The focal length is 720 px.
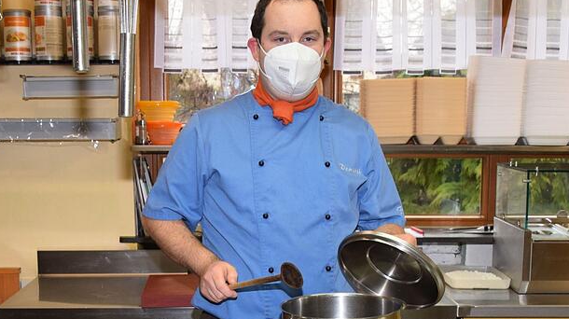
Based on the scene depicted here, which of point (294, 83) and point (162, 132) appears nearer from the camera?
point (294, 83)

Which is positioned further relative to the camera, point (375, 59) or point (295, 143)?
point (375, 59)

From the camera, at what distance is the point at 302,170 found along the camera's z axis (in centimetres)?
162

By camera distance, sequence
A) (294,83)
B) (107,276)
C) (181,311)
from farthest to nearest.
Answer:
(107,276)
(181,311)
(294,83)

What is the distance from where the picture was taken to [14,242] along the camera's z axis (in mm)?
2745

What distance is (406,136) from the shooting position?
2.77m

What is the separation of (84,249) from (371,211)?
1.46m

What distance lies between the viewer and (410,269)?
1366 millimetres

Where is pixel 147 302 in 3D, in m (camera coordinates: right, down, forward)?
(-0.43, 0.45, 2.24)

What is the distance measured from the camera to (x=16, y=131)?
2607 millimetres

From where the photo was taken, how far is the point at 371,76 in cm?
298

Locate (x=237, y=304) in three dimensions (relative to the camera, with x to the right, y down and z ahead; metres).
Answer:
(-0.10, 0.32, 1.59)

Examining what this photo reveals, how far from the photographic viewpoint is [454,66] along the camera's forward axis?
283 cm

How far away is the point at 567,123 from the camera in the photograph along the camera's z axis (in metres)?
2.76

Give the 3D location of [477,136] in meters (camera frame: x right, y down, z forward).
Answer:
(0.74, -0.09, 2.77)

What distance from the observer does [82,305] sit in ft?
7.37

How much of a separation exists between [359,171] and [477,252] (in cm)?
138

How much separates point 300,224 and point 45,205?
4.92ft

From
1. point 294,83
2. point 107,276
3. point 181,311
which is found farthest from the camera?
point 107,276

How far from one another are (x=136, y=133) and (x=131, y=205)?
28 cm

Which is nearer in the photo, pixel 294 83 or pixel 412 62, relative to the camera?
pixel 294 83

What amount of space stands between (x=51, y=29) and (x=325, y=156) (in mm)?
1384

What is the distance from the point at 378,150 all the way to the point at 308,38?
323 millimetres
